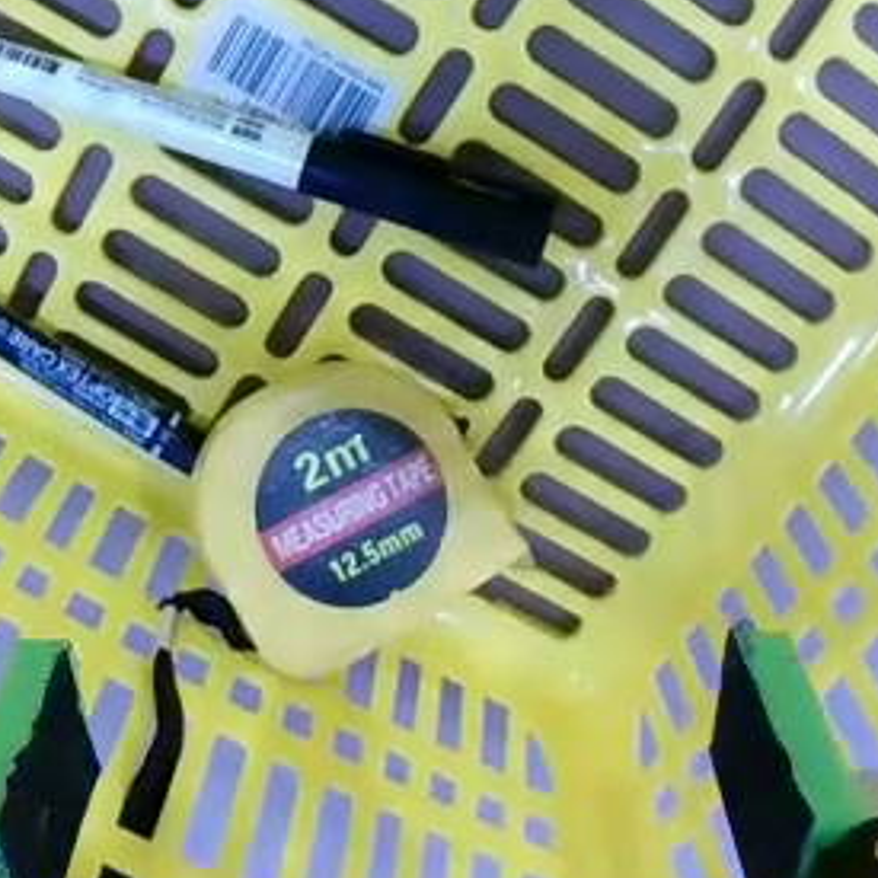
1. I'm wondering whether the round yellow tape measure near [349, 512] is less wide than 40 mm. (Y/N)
N
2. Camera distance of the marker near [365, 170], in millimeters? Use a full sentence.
The camera sees the marker near [365, 170] at a depth of 223 mm.
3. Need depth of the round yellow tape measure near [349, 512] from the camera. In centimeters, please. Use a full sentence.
Along the camera's viewing axis, the round yellow tape measure near [349, 512] is 22.6 cm out.
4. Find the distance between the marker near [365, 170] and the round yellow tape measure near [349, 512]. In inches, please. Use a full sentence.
The vector from the marker near [365, 170] to the round yellow tape measure near [349, 512] has a length of 2.6 in.
